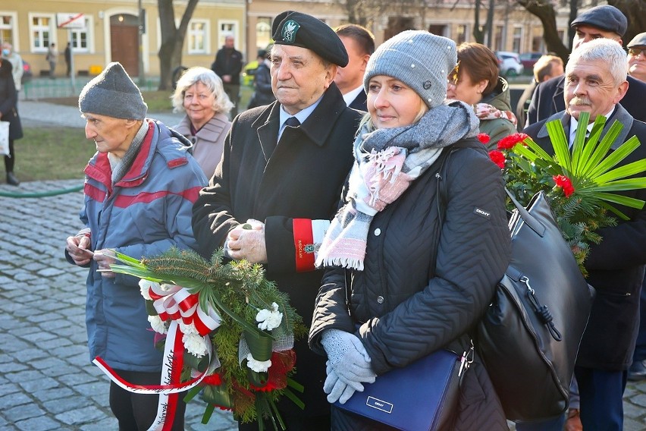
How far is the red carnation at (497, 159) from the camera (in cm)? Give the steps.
Opposite edges: (489, 151), (504, 167)
True size ≈ 9.2 cm
Size in the image = √((504 − 489)² + (167 − 151)²) = 22 px
Focal length ≈ 730 px
Depth = focal length × true size ÷ size in the image = 730 × 9.2 ÷ 22 = 305.3 cm
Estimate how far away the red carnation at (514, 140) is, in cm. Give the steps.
Opposite edges: (496, 148), (527, 135)
True size ≈ 14.6 cm
Size in the image = √((527 − 496)² + (148 − 135)²) = 34 px
Depth = focal length × true size ÷ size in the image = 730 × 14.6 ÷ 34 = 313.5 cm
